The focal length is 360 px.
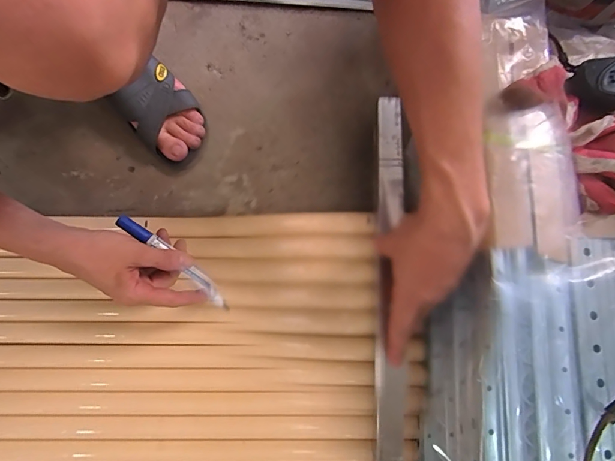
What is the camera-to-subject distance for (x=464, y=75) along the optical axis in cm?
28.6

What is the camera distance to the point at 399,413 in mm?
449

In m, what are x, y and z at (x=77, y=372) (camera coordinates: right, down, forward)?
(-0.291, 0.179, 0.461)

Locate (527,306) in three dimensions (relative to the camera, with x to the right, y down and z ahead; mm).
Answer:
(211, 73, 350)

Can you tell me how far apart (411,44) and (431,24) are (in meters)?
0.021

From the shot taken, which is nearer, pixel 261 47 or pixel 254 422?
pixel 254 422

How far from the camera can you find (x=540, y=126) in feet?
1.235

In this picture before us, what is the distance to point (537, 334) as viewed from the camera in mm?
343

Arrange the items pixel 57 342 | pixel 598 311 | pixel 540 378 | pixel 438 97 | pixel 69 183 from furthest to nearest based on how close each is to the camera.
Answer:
pixel 69 183, pixel 57 342, pixel 598 311, pixel 540 378, pixel 438 97

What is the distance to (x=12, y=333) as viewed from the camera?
0.467 meters

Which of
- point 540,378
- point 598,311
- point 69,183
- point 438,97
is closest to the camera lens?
point 438,97

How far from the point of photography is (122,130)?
21.06 inches

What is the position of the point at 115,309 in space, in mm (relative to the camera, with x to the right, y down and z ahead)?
(-247, 101, 470)

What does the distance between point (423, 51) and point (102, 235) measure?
337 millimetres

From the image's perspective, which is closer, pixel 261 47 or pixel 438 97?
pixel 438 97

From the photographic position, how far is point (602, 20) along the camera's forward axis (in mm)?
531

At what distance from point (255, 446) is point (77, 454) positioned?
214mm

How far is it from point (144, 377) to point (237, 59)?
47.0cm

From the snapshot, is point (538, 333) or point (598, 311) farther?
point (598, 311)

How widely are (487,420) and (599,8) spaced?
58.7cm

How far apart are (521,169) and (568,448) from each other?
0.284m

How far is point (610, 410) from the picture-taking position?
14.89 inches

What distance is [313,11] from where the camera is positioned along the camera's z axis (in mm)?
563
